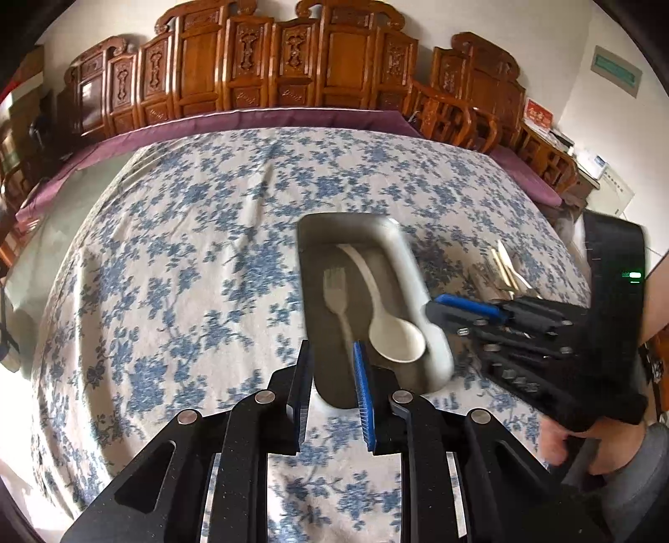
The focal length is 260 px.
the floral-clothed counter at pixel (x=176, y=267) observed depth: 284 mm.
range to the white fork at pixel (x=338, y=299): 285 mm.
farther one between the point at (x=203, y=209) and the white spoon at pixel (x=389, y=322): The point at (x=203, y=209).
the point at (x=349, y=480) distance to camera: 179 mm.
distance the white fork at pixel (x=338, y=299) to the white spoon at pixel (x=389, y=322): 63 mm.
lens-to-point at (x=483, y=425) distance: 61 mm.
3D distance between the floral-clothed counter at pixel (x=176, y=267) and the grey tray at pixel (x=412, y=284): 287 mm.
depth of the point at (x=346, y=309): 280 mm.
